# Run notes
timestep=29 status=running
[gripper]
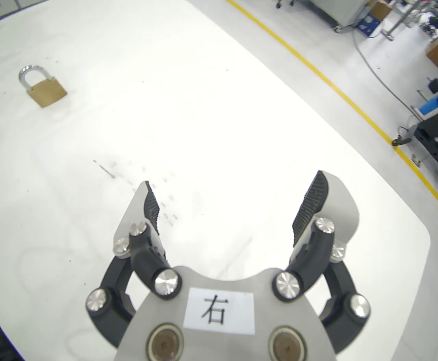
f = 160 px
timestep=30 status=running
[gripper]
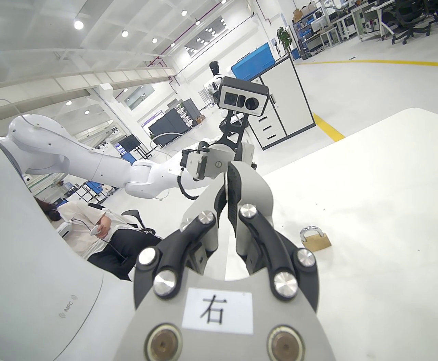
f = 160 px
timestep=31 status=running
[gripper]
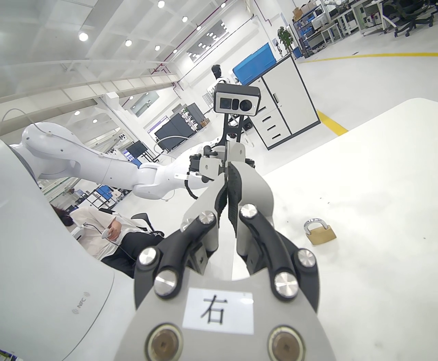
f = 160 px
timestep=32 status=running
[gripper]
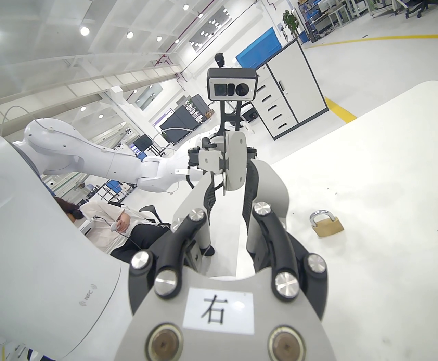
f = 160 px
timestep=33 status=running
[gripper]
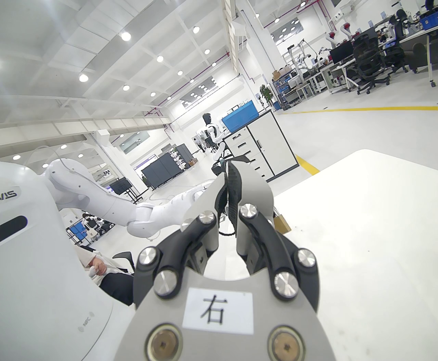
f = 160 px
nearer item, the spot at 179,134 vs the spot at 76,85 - the spot at 76,85
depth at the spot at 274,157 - 241.5 cm
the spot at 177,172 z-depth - 556.7 cm
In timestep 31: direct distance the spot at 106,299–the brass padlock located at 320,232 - 44.0 cm
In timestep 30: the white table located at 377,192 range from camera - 30.5 cm
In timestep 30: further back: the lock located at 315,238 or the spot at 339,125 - the spot at 339,125
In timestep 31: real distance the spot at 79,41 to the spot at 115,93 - 185.1 cm
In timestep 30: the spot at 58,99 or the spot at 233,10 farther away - the spot at 233,10
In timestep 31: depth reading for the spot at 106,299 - 29.7 cm
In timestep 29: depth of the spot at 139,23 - 33.2 cm
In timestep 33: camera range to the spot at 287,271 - 6.1 cm
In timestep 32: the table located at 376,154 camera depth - 33.2 cm
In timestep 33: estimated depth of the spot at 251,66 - 634.4 cm
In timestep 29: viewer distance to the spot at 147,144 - 24.2 cm
